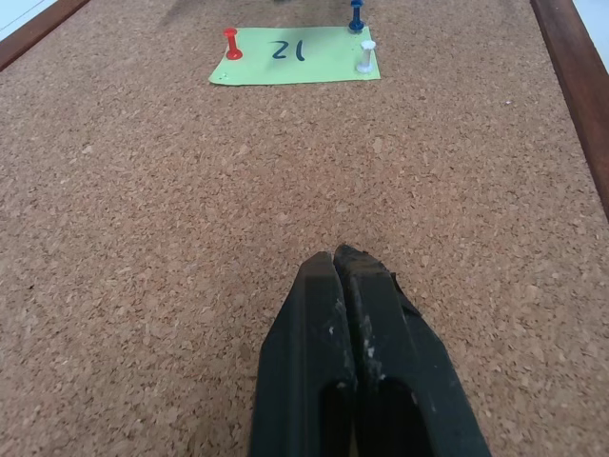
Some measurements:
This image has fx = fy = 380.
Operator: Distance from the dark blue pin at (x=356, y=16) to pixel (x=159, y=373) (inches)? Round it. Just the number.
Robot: 7
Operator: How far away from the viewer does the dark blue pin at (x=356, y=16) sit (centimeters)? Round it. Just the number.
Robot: 18
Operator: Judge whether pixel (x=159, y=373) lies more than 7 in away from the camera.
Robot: no
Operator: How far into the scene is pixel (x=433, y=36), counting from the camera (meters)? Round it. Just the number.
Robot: 0.18
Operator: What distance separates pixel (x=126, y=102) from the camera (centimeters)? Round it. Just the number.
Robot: 16
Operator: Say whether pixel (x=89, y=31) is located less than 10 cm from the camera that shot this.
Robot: no
